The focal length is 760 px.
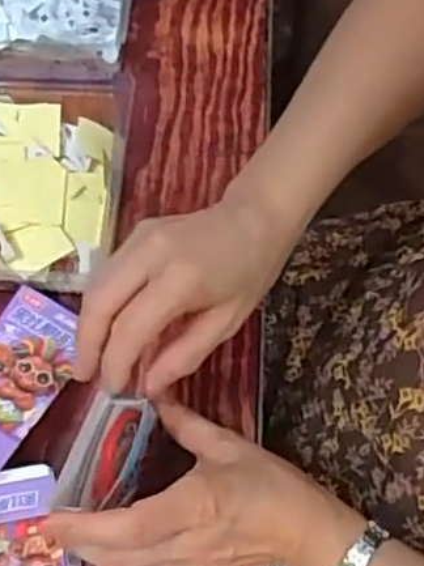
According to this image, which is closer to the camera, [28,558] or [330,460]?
[28,558]

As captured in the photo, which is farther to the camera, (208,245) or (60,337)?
(60,337)

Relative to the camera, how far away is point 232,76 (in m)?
0.615

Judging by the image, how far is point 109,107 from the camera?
556 mm

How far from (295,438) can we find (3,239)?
24.8cm

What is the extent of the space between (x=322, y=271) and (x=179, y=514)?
234mm

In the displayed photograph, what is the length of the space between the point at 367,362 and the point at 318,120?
153 mm

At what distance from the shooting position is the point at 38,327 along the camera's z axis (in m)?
0.503

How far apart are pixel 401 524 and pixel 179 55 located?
39.9cm

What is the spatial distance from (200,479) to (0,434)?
141mm

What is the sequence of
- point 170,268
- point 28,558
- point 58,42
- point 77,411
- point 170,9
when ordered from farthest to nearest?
point 170,9
point 58,42
point 77,411
point 28,558
point 170,268

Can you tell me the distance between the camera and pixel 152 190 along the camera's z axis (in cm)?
57.9

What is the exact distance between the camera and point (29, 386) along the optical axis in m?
0.483

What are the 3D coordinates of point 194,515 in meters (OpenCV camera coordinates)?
(-0.009, 0.120, 0.394)

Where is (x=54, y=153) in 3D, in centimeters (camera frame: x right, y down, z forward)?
(-11.3, -9.3, 54.5)

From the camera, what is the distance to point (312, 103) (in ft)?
1.435

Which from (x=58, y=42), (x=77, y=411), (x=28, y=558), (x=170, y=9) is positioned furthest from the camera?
(x=170, y=9)

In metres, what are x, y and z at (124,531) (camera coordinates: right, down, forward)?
(-0.044, 0.125, 0.382)

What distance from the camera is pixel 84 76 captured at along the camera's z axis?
608mm

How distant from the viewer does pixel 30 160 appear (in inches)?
21.12

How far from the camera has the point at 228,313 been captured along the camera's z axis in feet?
1.353

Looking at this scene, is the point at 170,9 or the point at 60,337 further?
the point at 170,9

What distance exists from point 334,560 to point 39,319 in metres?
0.239
